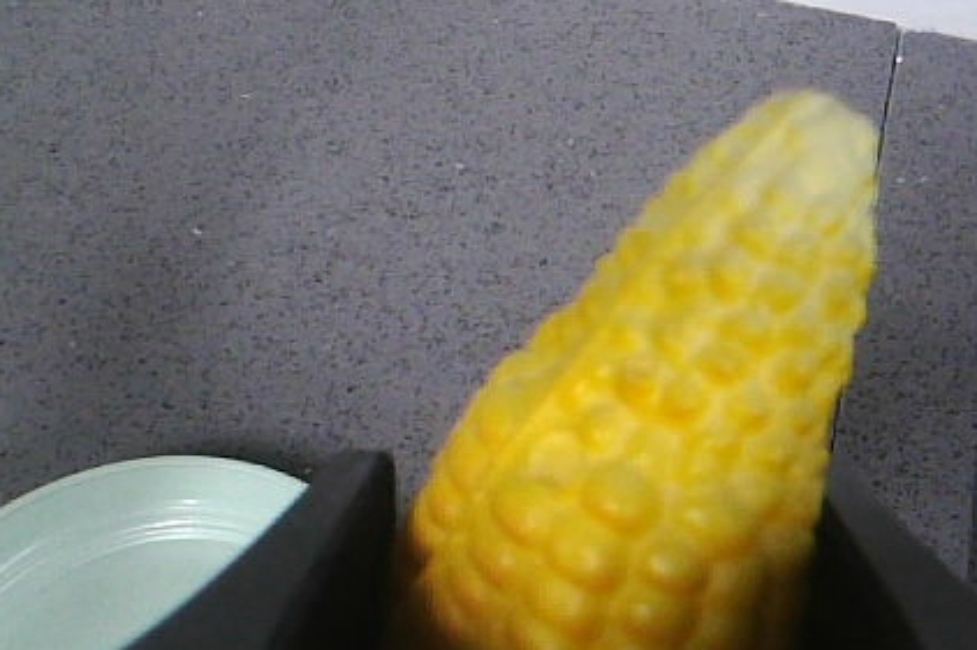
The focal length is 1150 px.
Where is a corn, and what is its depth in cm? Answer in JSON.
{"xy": [603, 577], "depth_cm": 9.4}
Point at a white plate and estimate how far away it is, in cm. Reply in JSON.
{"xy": [38, 593], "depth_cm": 39.6}
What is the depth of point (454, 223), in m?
0.499
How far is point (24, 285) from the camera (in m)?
0.479
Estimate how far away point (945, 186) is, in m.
0.513
